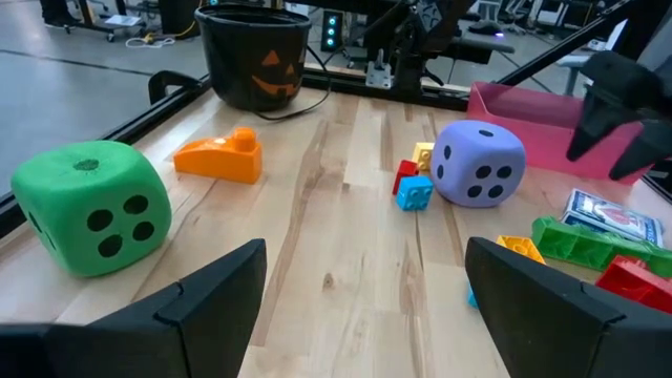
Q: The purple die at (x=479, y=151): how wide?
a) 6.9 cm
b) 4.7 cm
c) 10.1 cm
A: c) 10.1 cm
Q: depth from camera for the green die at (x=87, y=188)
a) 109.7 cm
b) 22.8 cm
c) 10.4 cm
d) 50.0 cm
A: b) 22.8 cm
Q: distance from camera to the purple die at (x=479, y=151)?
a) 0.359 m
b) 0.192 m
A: a) 0.359 m
